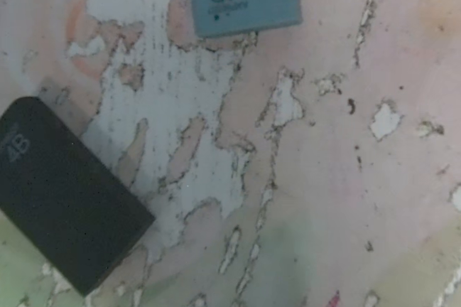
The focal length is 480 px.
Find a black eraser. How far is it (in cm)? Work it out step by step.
Position in the image: (52, 187)
Endpoints: (19, 229), (95, 155)
Size in the image = √((95 - 19)² + (229 - 155)²) = 106 px
Real size ≈ 2.5 cm
Depth = focal length × real size / size in the image = 480 × 2.5 / 106 = 11.3 cm
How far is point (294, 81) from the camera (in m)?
0.12
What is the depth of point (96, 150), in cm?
12.4
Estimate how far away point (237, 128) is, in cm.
11.9
